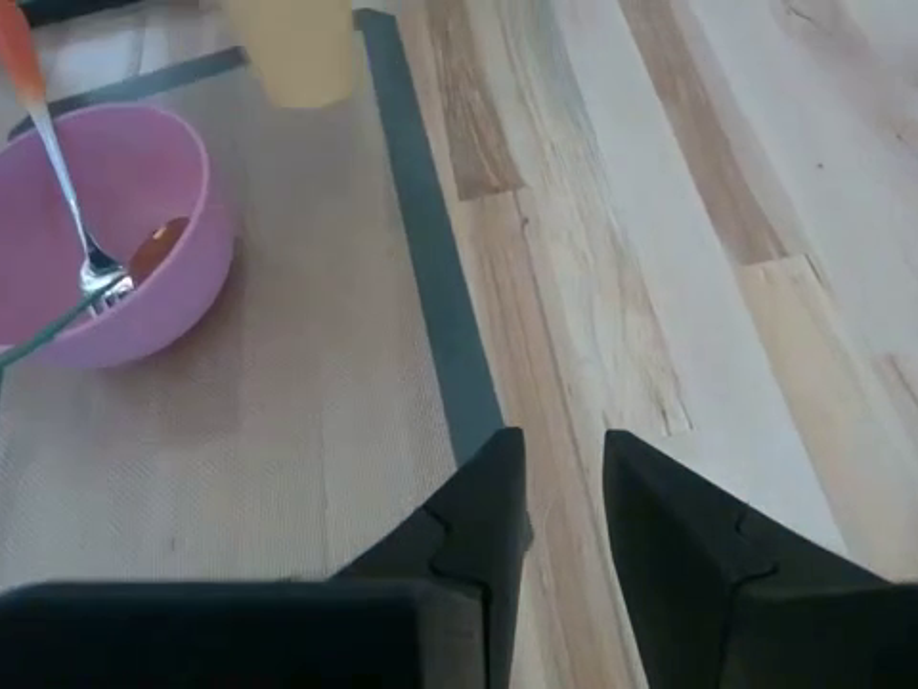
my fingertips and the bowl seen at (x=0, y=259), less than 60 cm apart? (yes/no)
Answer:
Yes.
